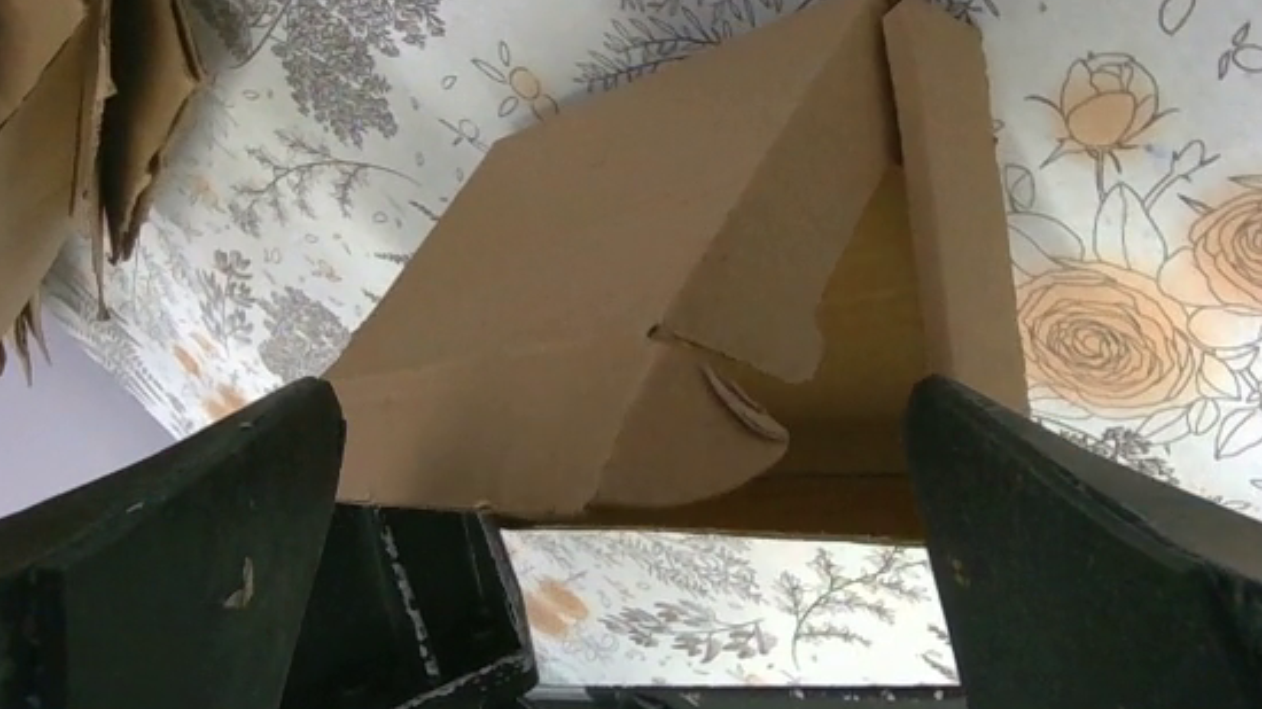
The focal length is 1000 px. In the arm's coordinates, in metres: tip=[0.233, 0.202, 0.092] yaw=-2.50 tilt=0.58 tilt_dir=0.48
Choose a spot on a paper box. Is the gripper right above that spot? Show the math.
Paper box: pixel (710, 260)
Where the gripper would land: (865, 104)
Error right in the picture: about 0.008 m, after correcting for the viewing angle (in raw pixels, the point is left of the landing spot)
Error up in the picture: about 0.026 m, after correcting for the viewing angle (in raw pixels, the point is below the landing spot)
Picture right, in the arm's axes = (cos(yaw), sin(yaw)) = (cos(-2.50), sin(-2.50)) = (-0.801, -0.598)
Picture up, in the arm's axes = (-sin(yaw), cos(yaw)) = (0.598, -0.801)
Move = error right * picture right + error up * picture up = 0.008 * (-0.801, -0.598) + 0.026 * (0.598, -0.801) = (0.009, -0.026) m
Target = tip + move = (0.233, 0.202) + (0.009, -0.026) = (0.242, 0.176) m
Distance to move = sqrt(0.009^2 + (-0.026)^2) = 0.028 m
Lined up (within 0.02 m)? 0.028 >= 0.02, so no
